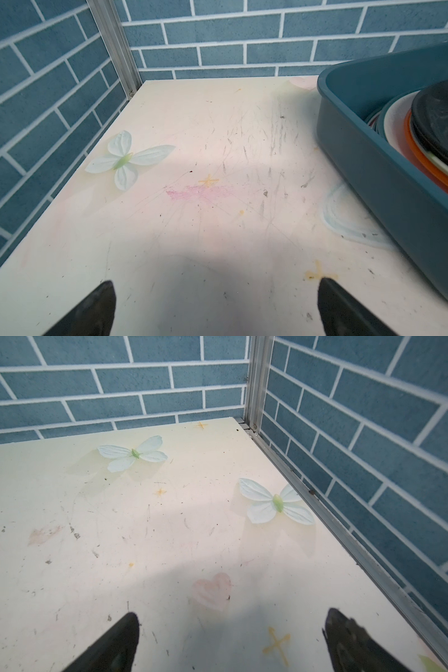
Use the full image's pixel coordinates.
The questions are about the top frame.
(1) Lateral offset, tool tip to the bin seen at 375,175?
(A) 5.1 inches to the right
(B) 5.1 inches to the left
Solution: (A) 5.1 inches to the right
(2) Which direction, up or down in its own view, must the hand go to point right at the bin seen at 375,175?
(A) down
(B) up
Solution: (B) up
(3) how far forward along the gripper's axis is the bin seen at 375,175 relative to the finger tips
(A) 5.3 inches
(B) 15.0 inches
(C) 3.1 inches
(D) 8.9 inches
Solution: (C) 3.1 inches
